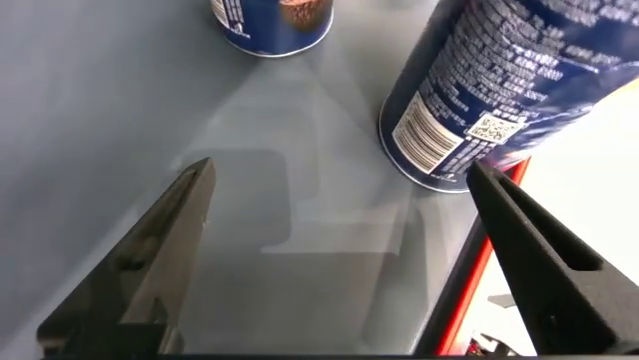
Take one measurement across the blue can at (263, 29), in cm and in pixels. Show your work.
Physical size ≈ 5.7 cm
Edge pixels: (222, 29), (328, 29)
Apparent size = 328 - 222 = 106 px
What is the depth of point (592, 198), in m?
0.165
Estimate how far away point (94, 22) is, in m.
0.185
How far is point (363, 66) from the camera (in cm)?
17.9
